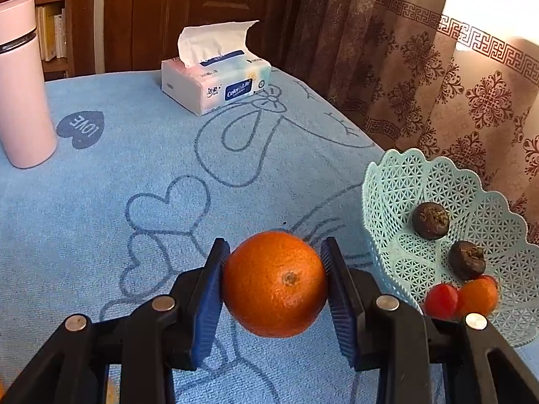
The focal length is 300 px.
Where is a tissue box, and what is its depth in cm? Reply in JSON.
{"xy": [203, 87], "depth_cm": 33.0}
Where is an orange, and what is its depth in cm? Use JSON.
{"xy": [273, 282], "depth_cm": 9.1}
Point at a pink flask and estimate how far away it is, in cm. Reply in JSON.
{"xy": [23, 91], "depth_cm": 19.3}
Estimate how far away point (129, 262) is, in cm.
19.1
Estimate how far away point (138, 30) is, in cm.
103.6
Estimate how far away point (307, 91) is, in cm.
46.8
